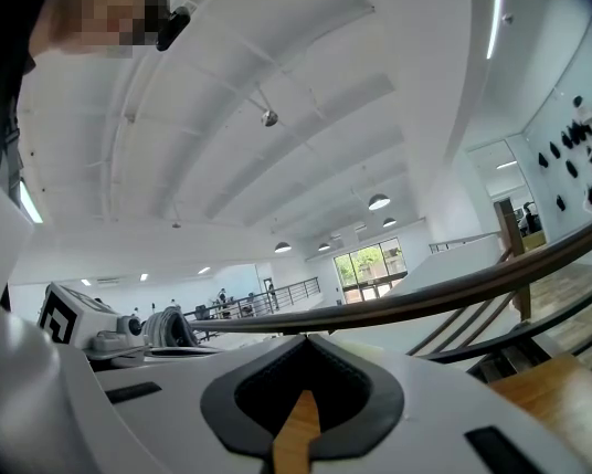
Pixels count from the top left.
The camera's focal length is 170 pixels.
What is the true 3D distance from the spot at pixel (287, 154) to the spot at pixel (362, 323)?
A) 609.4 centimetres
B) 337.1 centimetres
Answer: B) 337.1 centimetres
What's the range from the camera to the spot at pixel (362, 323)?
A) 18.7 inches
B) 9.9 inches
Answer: A) 18.7 inches
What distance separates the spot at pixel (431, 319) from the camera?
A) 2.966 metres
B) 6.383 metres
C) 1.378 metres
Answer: C) 1.378 metres
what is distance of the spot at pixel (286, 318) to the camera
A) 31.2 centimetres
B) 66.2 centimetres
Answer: B) 66.2 centimetres
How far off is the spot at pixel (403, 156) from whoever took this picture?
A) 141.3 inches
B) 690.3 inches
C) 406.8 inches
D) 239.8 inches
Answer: A) 141.3 inches
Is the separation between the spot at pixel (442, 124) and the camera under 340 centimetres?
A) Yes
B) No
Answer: A) Yes
